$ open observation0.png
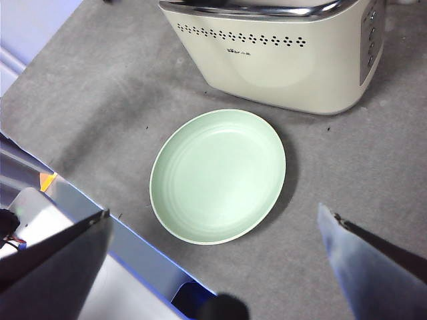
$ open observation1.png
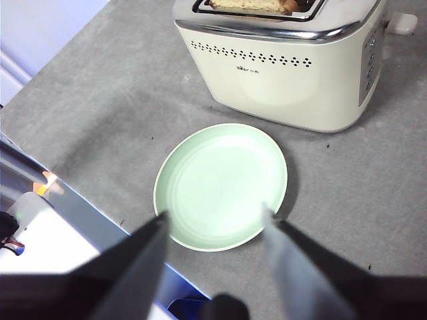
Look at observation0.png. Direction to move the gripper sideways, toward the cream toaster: right.
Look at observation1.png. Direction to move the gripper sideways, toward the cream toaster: right.
